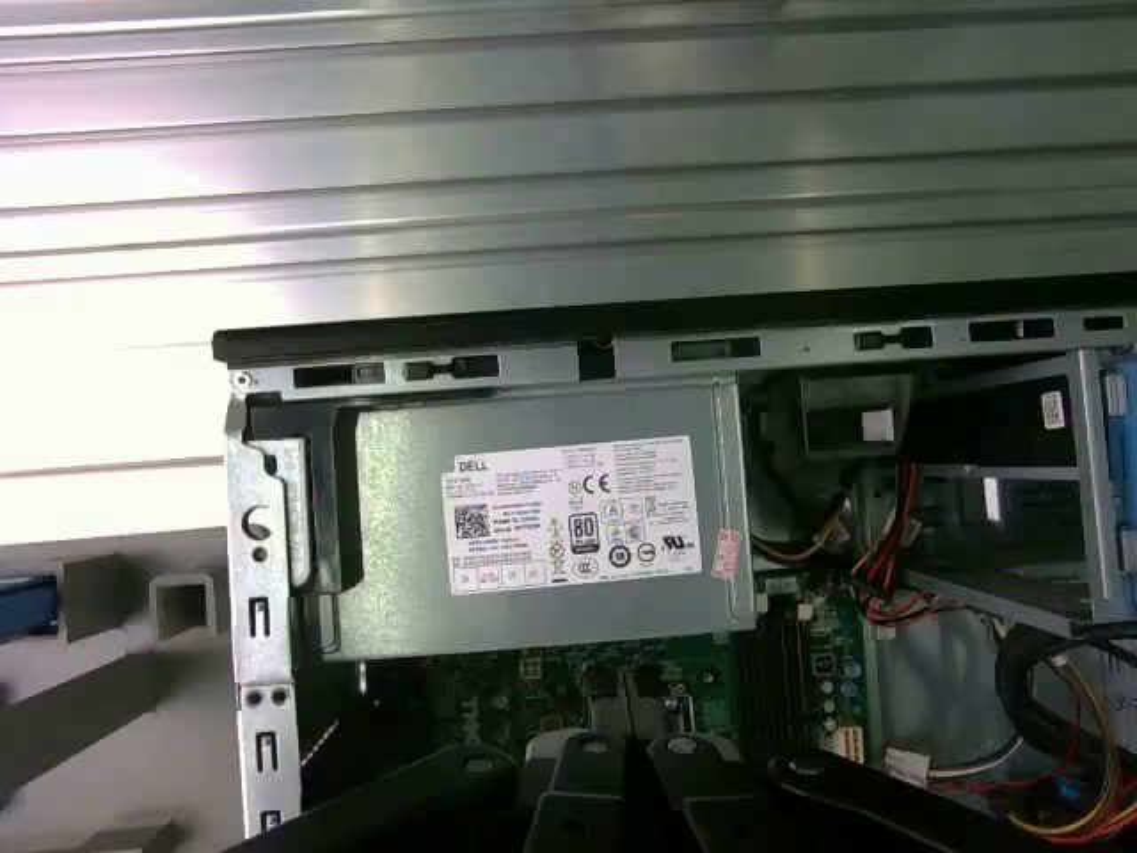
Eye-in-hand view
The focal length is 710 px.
I'm curious how long the labelled power supply is.
[A] 0.118 m
[B] 0.192 m
[C] 0.073 m
A
What gripper opening do I need for the labelled power supply?
[A] 0.043 m
[B] 0.077 m
[C] 0.024 m
B
The labelled power supply — depth?
[A] 0.216 m
[B] 0.473 m
A
